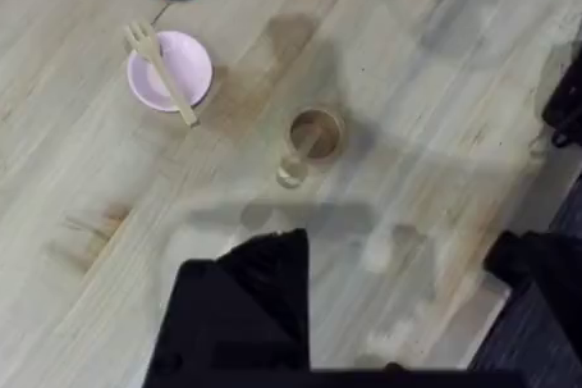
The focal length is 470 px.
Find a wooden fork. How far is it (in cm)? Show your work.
Position in the image: (141, 35)
Opposite edges: (132, 23), (190, 104)
Size in pixels = √((190 − 132)² + (104 − 23)²) = 100 px
Physical size ≈ 10.0 cm
Distance = focal length × physical size ÷ size in pixels = 470 × 10.0 ÷ 100 = 47.0 cm
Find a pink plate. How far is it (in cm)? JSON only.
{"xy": [187, 56], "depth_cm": 45.4}
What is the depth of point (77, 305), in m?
0.428
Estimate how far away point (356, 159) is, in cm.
47.0
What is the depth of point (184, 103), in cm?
44.2
